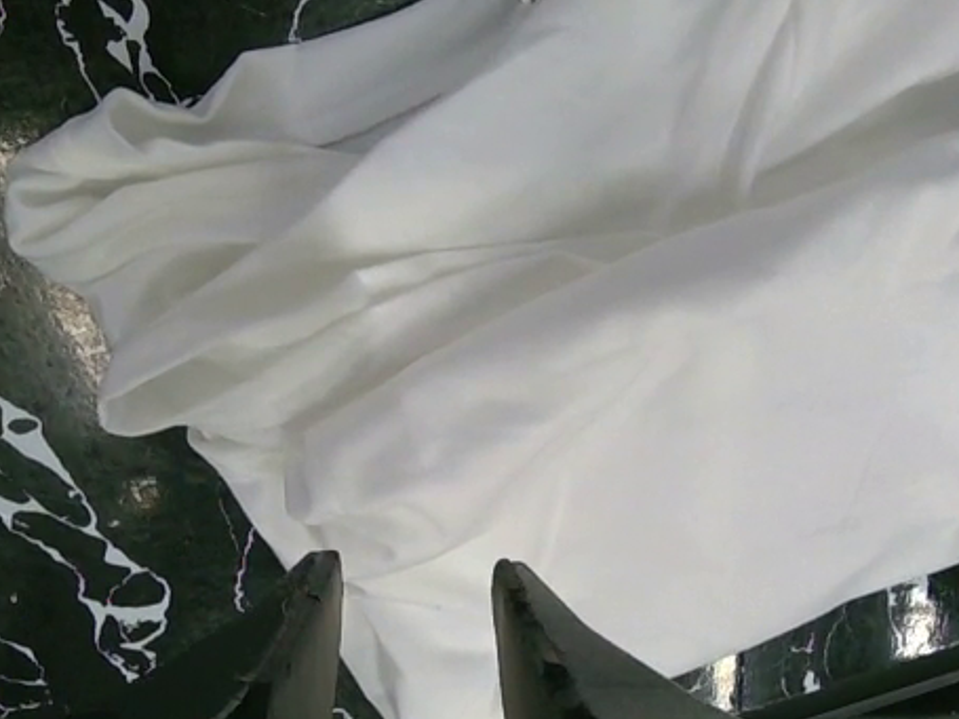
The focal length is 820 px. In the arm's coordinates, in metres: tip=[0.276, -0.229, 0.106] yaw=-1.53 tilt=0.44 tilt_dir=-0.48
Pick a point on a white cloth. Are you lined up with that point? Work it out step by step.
White cloth: pixel (667, 285)
Where the gripper would land: (371, 455)
Offset right in the picture ≈ 0.069 m
Offset up in the picture ≈ 0.038 m
Picture right, in the arm's axes = (cos(yaw), sin(yaw)) = (cos(-1.53), sin(-1.53)) = (0.041, -0.999)
Picture up, in the arm's axes = (-sin(yaw), cos(yaw)) = (0.999, 0.041)
Move = offset right × picture right + offset up × picture up = 0.069 × (0.041, -0.999) + 0.038 × (0.999, 0.041) = (0.041, -0.067) m
New position = tip + move = (0.276, -0.229) + (0.041, -0.067) = (0.317, -0.296) m
Distance to move = √(0.041² + (-0.067)²) = 0.079 m
Lined up (within 0.02 m)? 0.079 ≥ 0.02, so no
